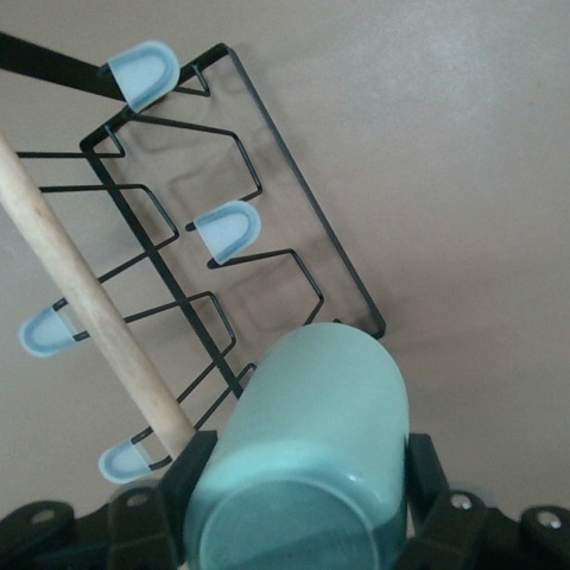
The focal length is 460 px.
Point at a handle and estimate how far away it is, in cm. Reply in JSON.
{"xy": [76, 280], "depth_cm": 17.7}
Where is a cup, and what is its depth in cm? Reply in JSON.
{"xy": [308, 456], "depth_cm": 11.0}
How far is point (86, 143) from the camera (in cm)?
33.3
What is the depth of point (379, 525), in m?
0.110
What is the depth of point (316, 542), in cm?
11.0
